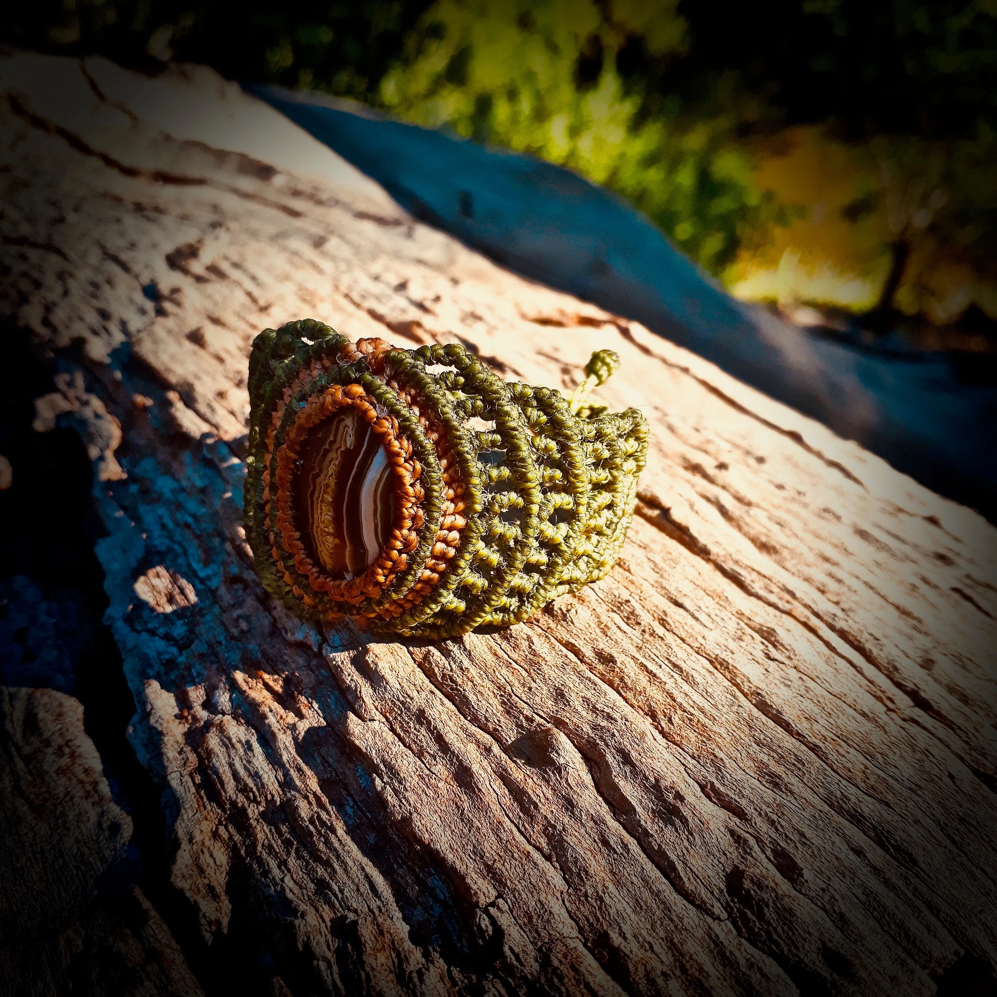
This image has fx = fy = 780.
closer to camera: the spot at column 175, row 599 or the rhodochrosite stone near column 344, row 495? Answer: The rhodochrosite stone near column 344, row 495
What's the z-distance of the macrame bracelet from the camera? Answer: 130 millimeters
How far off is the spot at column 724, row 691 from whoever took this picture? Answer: 147 millimeters
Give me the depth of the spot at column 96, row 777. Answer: 137 millimeters
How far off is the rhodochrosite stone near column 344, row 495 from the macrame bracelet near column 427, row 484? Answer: 17 millimeters
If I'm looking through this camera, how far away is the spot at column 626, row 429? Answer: 151 millimeters
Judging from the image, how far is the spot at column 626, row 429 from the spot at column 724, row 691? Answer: 53 millimeters
